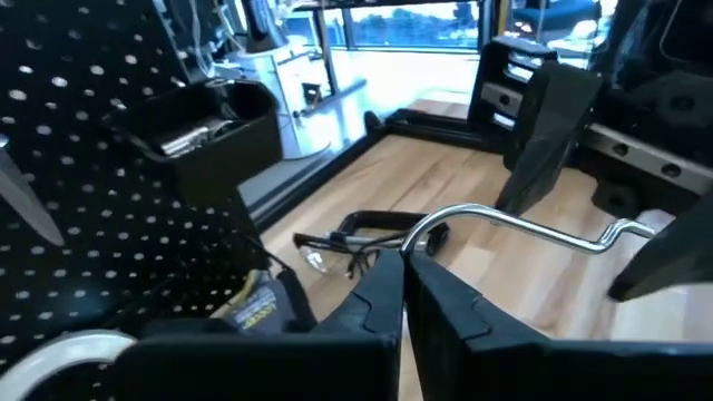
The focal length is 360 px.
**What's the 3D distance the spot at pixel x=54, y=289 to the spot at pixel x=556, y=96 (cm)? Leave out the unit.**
37.7

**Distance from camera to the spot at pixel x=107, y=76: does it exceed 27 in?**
no

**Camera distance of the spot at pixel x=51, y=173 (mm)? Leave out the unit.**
269

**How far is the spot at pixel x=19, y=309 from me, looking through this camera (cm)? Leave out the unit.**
27.4

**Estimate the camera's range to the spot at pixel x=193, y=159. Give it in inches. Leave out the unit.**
9.2

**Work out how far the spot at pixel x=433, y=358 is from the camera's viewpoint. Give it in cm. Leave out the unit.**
7.2

